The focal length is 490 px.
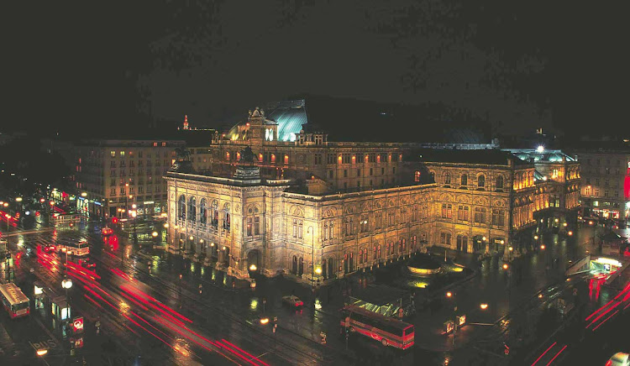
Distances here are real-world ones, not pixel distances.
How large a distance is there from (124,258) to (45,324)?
2830 centimetres

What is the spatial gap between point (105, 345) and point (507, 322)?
136 feet

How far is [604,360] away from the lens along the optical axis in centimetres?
4262

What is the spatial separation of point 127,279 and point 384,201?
1588 inches

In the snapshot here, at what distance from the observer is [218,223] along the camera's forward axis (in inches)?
2977

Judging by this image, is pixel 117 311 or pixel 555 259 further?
pixel 555 259

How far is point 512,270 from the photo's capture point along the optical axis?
245ft

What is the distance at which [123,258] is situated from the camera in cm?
7900

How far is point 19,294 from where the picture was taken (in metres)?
54.2

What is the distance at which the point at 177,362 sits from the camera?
43281mm

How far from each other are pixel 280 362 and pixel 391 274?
32287mm

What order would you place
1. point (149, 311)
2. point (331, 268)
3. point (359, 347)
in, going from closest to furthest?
point (359, 347)
point (149, 311)
point (331, 268)

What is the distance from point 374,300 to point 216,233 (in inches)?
1304

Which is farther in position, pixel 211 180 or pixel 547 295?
pixel 211 180

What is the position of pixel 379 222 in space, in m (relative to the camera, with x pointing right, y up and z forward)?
(10.30, -6.40, 78.25)

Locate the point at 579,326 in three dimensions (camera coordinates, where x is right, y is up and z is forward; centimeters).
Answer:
(2796, -1525, 5166)

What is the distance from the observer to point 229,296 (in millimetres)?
62312

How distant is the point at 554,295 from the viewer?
205 feet

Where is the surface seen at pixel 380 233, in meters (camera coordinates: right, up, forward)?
(10.40, -8.12, 78.00)

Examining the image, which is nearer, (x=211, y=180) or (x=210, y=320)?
(x=210, y=320)

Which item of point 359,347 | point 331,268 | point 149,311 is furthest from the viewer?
point 331,268

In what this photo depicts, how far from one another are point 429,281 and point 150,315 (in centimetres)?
3724

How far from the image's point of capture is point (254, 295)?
63.2 meters
